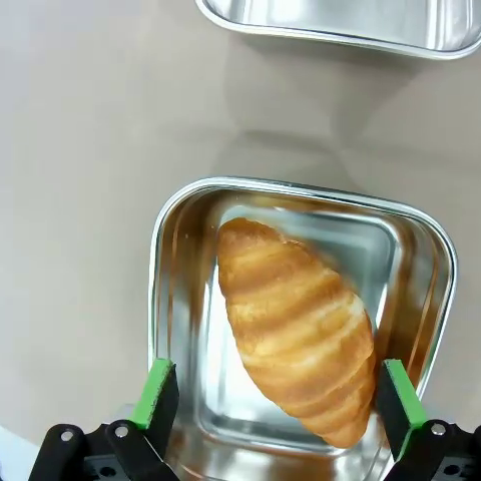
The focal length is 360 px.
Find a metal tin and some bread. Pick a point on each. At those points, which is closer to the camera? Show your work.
Metal tin: at (396, 255), depth ≈ 18.5 cm
Bread: at (302, 331), depth ≈ 15.8 cm
Depths: 15.8 < 18.5
Closer: bread
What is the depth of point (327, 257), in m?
0.191
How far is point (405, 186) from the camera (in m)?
0.184
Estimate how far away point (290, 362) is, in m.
0.158
